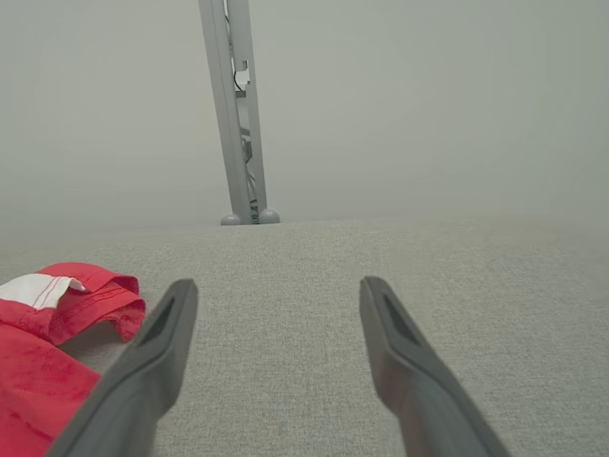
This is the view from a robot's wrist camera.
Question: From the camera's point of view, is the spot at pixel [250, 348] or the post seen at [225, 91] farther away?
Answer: The post seen at [225, 91] is deeper.

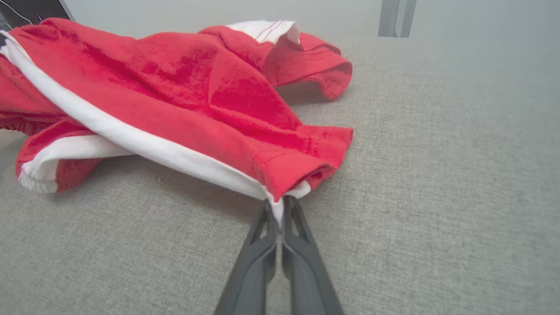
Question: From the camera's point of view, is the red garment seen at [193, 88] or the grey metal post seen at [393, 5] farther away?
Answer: The grey metal post is deeper.

